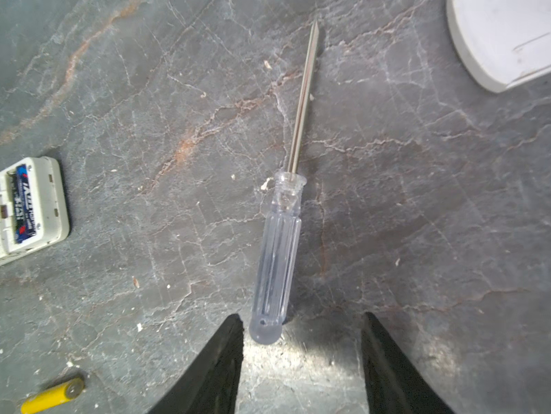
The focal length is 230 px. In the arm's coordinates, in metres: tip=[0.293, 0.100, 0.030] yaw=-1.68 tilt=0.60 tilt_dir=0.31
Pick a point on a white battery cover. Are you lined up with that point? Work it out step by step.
White battery cover: pixel (513, 39)
Spot straight below the gripper: (311, 310)
Error right in the picture ~ 0.087 m
Error up in the picture ~ 0.109 m
Picture right, in the arm's axes = (cos(yaw), sin(yaw)) = (cos(-1.68), sin(-1.68)) = (-0.109, -0.994)
Picture up, in the arm's axes = (-sin(yaw), cos(yaw)) = (0.994, -0.109)
Move = error right * picture right + error up * picture up = 0.087 * (-0.109, -0.994) + 0.109 * (0.994, -0.109) = (0.099, -0.098) m
Goal = tip + move = (0.293, 0.100) + (0.099, -0.098) = (0.392, 0.002) m
Length of the move = sqrt(0.099**2 + (-0.098)**2) = 0.139 m
Lined up (within 0.02 m)? 0.139 >= 0.02, so no
